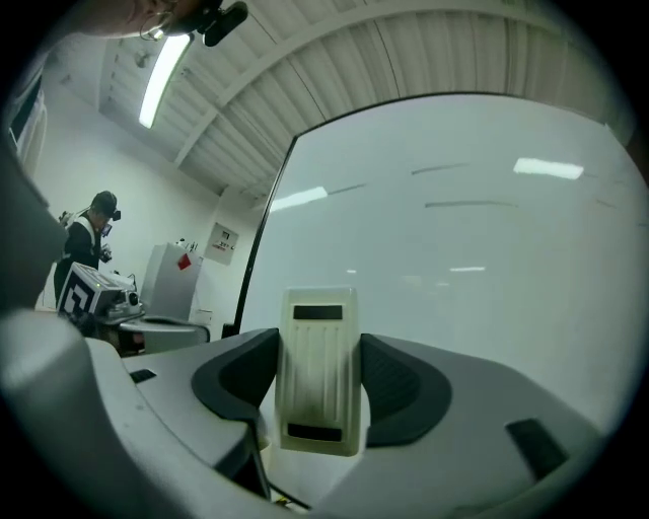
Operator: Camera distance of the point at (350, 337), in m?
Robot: It's about 0.086 meters away.
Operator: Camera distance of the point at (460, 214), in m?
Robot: It's about 0.140 meters away.
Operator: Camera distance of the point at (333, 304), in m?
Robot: It's about 0.096 meters away.
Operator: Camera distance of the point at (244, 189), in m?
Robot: It's about 2.356 meters away.
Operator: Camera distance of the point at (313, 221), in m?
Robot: It's about 0.244 meters away.
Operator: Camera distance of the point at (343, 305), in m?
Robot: It's about 0.095 meters away.
